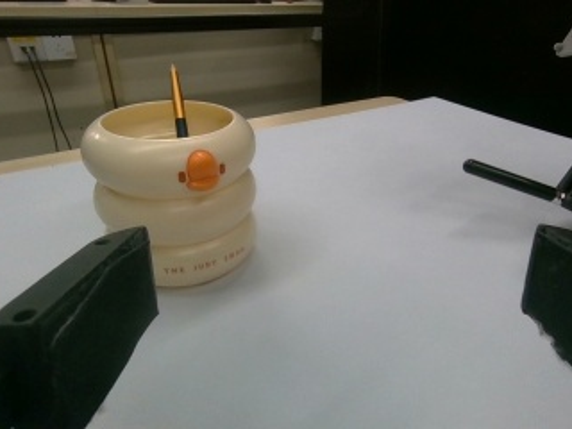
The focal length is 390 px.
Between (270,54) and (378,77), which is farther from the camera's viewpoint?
(270,54)

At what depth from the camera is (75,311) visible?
63 millimetres

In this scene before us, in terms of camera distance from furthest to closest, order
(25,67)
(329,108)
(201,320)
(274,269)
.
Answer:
(25,67)
(329,108)
(274,269)
(201,320)

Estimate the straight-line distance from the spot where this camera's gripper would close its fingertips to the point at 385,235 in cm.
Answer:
20.9

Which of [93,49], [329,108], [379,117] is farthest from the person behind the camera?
[93,49]

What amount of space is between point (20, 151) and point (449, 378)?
148.8cm

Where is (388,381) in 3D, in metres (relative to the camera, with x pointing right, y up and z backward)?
(0.053, -0.086, -0.198)

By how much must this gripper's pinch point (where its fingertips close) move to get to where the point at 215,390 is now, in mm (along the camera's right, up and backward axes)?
(-48, -80, -79)

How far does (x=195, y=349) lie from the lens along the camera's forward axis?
214 millimetres

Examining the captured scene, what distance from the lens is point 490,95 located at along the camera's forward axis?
1.145 meters

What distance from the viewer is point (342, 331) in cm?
22.5

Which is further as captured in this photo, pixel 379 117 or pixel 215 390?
pixel 379 117

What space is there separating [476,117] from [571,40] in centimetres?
33.4

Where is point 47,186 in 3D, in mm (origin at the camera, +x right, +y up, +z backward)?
(-223, 26, -368)

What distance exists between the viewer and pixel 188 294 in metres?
0.250

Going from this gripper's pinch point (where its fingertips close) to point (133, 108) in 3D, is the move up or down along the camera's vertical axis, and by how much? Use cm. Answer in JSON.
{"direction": "up", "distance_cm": 7.8}

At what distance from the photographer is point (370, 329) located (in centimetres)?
22.7

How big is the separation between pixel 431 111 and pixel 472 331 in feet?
1.522

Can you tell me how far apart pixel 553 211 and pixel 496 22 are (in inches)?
38.21

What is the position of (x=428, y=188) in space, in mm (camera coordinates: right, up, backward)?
(143, 26, -384)

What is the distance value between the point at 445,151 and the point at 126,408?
42.8cm

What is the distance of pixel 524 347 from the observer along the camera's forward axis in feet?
0.711

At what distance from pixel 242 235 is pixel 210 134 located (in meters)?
0.073

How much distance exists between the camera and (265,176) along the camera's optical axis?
399 millimetres

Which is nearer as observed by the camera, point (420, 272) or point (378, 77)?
point (420, 272)

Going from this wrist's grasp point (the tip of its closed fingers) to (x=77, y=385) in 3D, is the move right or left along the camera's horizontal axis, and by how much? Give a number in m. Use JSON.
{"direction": "left", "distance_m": 0.047}

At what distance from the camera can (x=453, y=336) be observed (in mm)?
223
